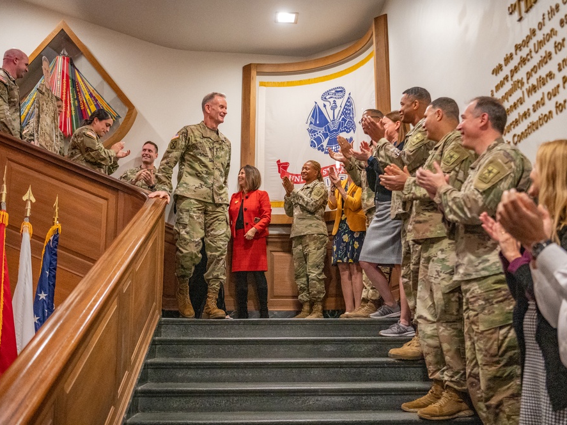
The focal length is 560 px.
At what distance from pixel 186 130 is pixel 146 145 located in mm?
1537

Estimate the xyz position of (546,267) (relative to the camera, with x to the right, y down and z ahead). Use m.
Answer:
(0.63, 0.13, 1.35)

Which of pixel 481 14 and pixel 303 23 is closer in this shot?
pixel 481 14

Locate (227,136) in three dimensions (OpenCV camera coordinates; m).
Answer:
(-0.64, -0.86, 6.39)

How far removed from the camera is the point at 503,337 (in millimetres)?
2249

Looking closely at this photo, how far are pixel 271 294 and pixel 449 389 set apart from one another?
3175 millimetres

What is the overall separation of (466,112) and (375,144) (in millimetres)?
1172

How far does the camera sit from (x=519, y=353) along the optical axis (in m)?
2.16

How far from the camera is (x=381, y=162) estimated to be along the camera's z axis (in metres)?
3.38

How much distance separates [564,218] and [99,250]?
3135mm

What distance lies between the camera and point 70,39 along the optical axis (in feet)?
19.4

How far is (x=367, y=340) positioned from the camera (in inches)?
136

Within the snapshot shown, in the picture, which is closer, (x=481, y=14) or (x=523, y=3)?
(x=523, y=3)

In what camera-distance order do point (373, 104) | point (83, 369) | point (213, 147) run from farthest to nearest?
point (373, 104)
point (213, 147)
point (83, 369)

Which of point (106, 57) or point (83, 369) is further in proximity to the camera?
point (106, 57)

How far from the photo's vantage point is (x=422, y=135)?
10.4ft

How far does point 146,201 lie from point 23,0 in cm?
344

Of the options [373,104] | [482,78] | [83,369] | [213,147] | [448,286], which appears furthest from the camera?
[373,104]

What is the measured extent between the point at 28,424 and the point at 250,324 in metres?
2.36

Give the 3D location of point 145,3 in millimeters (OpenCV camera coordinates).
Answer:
(-1422, -2153, 5789)

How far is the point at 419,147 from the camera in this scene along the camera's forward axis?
3174 millimetres

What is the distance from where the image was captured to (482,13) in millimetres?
3410

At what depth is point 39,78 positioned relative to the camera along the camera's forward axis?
567cm
